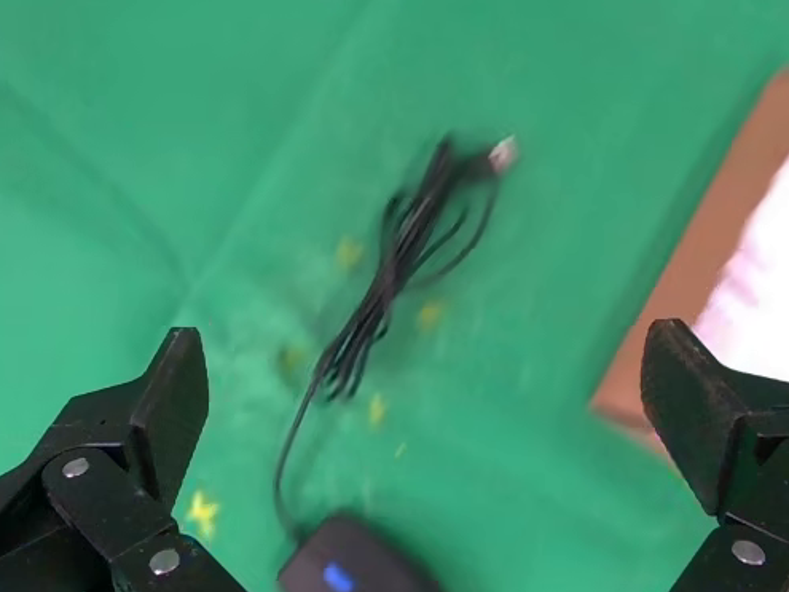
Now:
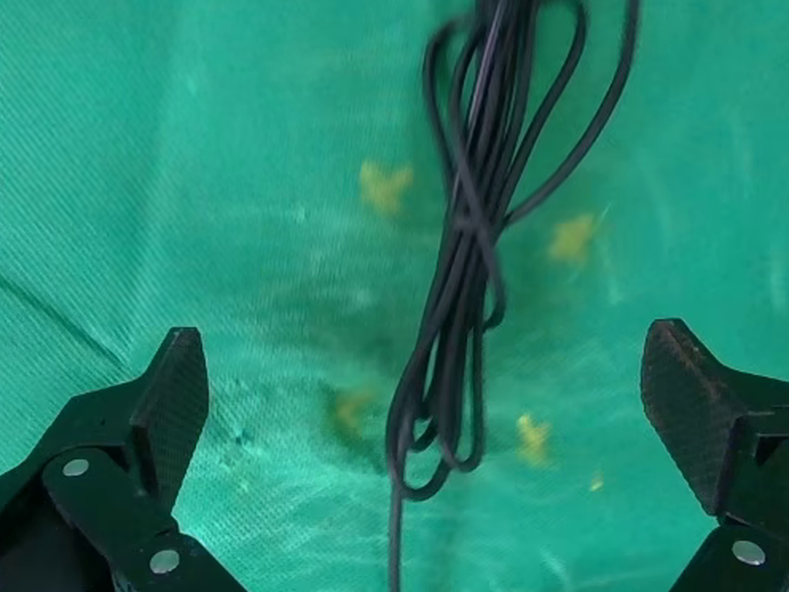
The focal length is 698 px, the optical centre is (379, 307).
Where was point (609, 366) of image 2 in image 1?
[427, 385]
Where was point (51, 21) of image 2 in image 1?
[229, 122]
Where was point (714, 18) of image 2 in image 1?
[527, 234]
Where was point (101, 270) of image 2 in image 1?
[202, 241]
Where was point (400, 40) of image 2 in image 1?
[380, 189]
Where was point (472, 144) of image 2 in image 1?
[396, 252]
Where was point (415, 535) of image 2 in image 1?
[299, 438]
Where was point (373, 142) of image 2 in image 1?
[353, 227]
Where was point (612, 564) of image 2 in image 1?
[395, 496]
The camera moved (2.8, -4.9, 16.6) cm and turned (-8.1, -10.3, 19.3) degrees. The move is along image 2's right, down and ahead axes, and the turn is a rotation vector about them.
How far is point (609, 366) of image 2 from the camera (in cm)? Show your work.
Match in image 1: (427, 385)
Lens distortion: small
Without the rotation = (427, 385) rotated by (8.1, 10.3, -19.3) degrees = (561, 246)
Disparity in y = 246 − 366 = -120 px
Pixels from centre = 246 − 307 = -61 px
Depth = (focal length × move down − pixels from centre × move ahead) / disparity = (698 × (-4.9) − (-61) × 16.6) / (-120) = (-3420.2 − (-1012.6)) / (-120) = -2407.6 / (-120) = 20.1 cm
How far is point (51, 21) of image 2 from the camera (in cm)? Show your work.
Match in image 1: (229, 122)
Lens distortion: small
Without the rotation = (229, 122) rotated by (8.1, 10.3, -19.3) degrees = (281, 62)
Disparity in x = 281 − 51 = 230 px
Pixels from centre = 281 − 379 = -98 px
Depth = (focal length × move right − pixels from centre × move ahead) / disparity = (698 × 2.8 − (-98) × 16.6) / 230 = (1954.4 − (-1626.8)) / 230 = 3581.2 / 230 = 15.6 cm
